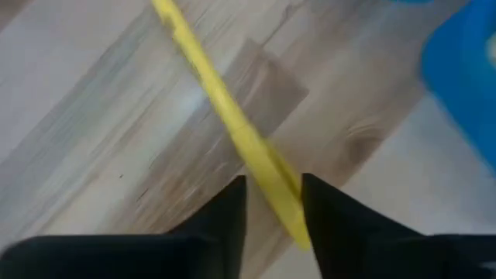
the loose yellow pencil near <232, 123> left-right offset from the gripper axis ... 1.9 centimetres left
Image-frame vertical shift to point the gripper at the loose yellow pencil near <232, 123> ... up
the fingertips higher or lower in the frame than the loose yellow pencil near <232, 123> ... lower
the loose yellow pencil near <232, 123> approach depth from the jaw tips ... 2.6 centimetres
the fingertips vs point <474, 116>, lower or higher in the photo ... lower
